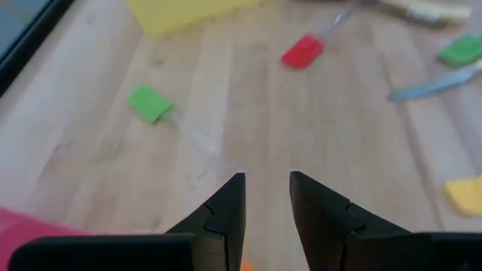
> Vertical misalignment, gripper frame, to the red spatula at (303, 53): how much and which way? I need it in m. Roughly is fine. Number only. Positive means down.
-0.05
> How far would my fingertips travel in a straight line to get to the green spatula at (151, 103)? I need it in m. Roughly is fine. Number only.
0.22
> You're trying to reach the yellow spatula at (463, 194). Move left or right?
right
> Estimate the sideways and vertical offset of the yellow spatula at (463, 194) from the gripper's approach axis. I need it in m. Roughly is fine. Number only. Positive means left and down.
-0.18, 0.06
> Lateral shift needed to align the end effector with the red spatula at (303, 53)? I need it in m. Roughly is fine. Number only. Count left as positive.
-0.07
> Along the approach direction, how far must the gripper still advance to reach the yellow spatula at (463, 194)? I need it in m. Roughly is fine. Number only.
0.08
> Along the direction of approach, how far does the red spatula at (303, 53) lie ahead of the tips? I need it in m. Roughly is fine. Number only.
0.24
